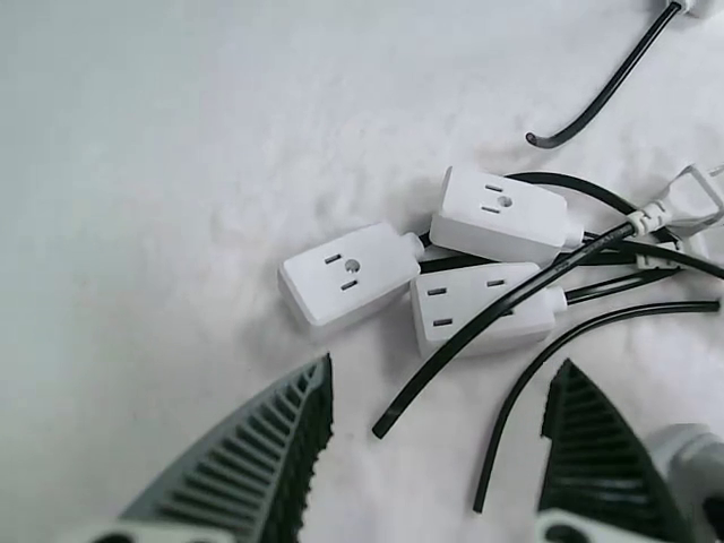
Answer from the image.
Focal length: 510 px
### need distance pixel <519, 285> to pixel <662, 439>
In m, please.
about 0.066 m

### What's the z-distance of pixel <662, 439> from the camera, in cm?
about 16.3 cm

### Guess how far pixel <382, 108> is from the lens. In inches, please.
about 8.4 in

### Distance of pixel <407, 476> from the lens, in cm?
about 16.9 cm

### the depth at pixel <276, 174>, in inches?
about 8.3 in

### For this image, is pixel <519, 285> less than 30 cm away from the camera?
yep

